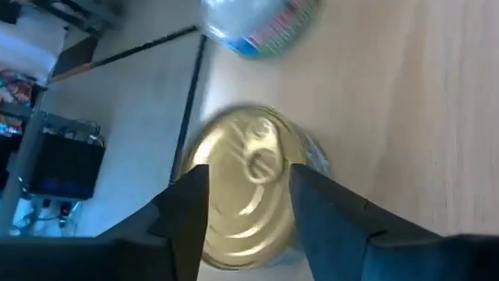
* **fingertip-to-gold-lidded tin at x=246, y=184 distance:** 42 millimetres.
